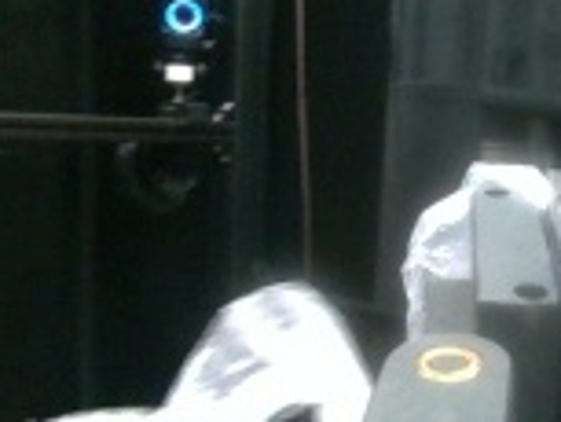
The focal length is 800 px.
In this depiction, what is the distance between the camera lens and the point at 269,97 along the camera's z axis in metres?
1.617

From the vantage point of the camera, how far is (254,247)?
162.4 centimetres

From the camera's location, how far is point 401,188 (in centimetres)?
158.0

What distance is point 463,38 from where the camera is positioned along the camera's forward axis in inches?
87.79

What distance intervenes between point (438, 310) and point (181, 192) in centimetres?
151.7

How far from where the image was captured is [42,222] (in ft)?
4.665

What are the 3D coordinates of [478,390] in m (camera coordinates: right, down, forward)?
(0.017, 0.015, 0.066)

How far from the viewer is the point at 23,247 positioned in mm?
1405

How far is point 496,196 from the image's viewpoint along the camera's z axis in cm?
10.5

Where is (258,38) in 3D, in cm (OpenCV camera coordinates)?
(-3.2, -32.2, 154.5)

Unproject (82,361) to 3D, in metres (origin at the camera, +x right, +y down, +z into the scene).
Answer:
(-0.331, 0.264, 1.515)

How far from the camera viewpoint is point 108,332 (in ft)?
5.083

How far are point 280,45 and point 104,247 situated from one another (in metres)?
0.498

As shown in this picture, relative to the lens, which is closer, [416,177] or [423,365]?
[423,365]

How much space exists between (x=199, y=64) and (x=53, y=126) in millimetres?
317

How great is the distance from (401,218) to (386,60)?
1.029ft

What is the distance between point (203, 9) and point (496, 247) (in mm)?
1476

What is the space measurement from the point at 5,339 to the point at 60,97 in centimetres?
39.7

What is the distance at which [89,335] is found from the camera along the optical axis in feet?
4.990
